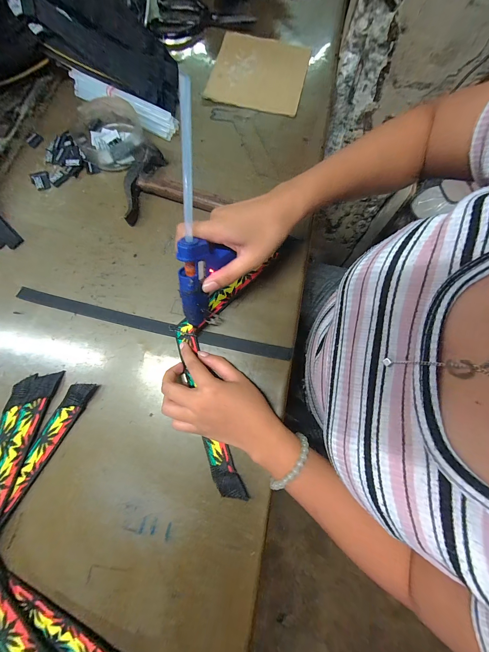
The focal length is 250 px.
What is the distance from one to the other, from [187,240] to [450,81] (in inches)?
19.03

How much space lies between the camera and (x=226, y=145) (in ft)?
1.33

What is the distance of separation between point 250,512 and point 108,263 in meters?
0.36

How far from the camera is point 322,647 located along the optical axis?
2.735 ft

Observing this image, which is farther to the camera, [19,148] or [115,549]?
[19,148]

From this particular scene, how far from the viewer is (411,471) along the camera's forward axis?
0.516ft

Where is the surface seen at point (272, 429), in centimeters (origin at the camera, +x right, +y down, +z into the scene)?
(2.9, 10.9, 26.4)

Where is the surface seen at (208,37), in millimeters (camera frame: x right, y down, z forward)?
(-70, -561, 492)

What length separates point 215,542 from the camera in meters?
0.28

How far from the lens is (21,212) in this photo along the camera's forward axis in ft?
1.23

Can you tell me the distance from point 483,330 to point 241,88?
0.52 m

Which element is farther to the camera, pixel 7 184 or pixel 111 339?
pixel 7 184

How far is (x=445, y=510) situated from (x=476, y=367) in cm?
8.3

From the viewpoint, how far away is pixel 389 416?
17.5 cm

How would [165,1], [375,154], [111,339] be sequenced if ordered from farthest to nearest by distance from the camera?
[165,1] → [111,339] → [375,154]

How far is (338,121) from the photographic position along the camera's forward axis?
51.1 centimetres

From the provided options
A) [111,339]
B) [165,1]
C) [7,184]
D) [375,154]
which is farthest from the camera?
[165,1]

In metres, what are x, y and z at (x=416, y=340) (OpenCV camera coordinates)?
(0.116, 0.010, 0.170)

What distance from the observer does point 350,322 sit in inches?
8.68

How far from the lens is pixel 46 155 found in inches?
15.76

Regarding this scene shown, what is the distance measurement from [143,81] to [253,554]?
0.66 meters

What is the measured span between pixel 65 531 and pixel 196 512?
0.471 ft
